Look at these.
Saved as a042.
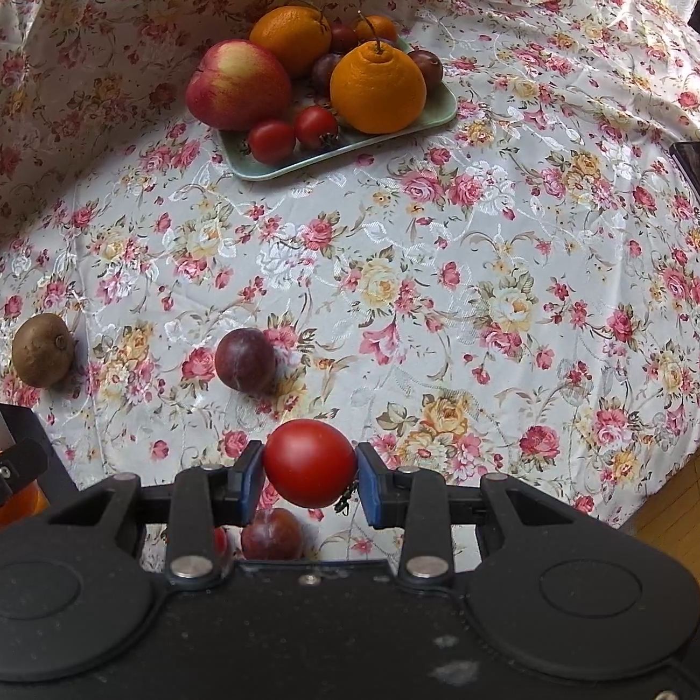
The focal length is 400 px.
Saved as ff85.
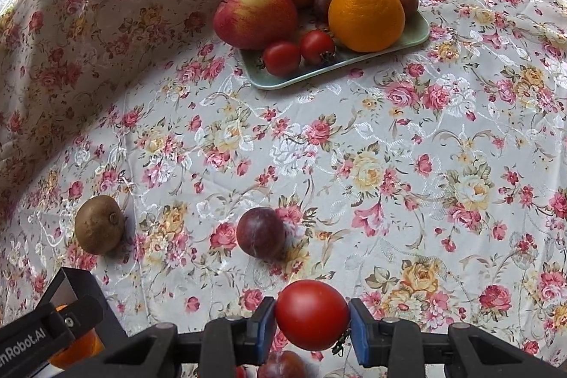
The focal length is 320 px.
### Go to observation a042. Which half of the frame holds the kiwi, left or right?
left

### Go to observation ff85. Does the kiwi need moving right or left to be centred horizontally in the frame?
right

